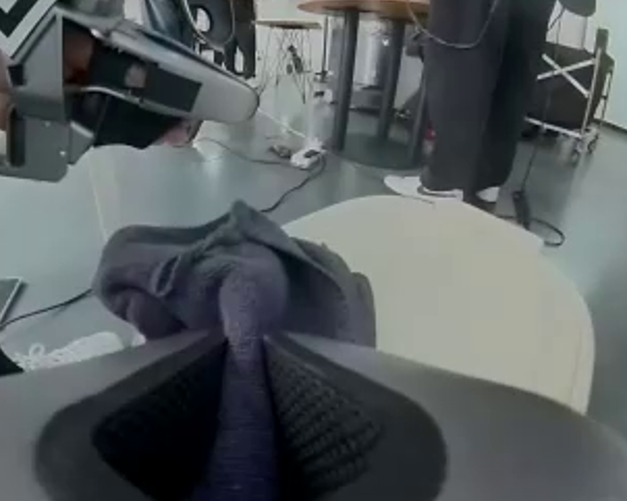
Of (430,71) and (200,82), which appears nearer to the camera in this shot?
(200,82)

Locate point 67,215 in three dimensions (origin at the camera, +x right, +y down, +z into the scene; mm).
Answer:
(-801, -82, 827)

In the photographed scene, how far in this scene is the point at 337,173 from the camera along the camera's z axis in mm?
1365

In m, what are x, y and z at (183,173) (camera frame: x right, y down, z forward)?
(-0.536, -0.310, 1.192)

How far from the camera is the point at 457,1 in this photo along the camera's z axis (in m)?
0.770

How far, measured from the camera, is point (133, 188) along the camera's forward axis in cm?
104.3

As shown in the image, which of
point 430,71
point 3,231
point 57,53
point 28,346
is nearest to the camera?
point 57,53

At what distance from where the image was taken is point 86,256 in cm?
70.6

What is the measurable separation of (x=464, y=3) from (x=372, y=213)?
0.973 metres

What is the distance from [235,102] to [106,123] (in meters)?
0.097

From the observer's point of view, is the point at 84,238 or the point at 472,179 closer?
the point at 84,238

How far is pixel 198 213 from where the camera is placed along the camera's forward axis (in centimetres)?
96.9

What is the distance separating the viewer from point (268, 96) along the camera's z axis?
2.780 metres

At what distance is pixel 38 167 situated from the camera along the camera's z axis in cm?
14.0

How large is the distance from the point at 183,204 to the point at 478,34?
1.122 m

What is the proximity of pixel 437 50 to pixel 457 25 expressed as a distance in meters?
0.106

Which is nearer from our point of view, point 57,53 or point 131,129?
point 57,53

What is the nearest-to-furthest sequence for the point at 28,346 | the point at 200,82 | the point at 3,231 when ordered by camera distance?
the point at 200,82 < the point at 28,346 < the point at 3,231

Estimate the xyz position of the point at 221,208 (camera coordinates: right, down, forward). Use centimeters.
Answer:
(-30.6, -13.3, 100.5)

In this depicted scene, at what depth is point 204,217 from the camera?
3.136ft

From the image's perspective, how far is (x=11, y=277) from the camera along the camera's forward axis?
582mm

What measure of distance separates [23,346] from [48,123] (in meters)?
0.605

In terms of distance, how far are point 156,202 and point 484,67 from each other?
1189 millimetres
